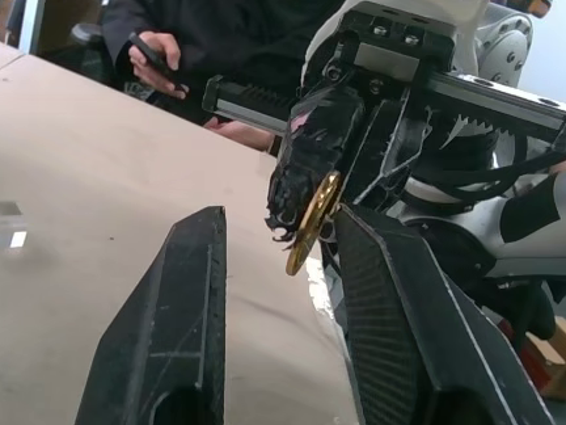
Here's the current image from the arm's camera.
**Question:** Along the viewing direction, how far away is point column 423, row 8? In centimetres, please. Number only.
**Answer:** 16.4

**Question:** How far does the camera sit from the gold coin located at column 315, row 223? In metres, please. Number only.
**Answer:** 0.110

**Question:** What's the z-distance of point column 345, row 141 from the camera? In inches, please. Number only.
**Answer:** 5.1

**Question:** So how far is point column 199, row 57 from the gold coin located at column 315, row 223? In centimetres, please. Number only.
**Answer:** 85.9

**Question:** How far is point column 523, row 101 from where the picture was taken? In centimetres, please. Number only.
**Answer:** 15.5

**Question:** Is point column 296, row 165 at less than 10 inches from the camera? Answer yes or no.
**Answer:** yes

